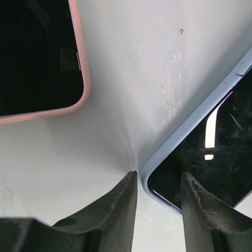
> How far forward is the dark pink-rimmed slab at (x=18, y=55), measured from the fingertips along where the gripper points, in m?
0.016 m.
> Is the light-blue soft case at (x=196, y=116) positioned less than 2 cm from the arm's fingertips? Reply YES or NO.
NO.
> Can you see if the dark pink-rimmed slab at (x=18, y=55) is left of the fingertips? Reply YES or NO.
YES.
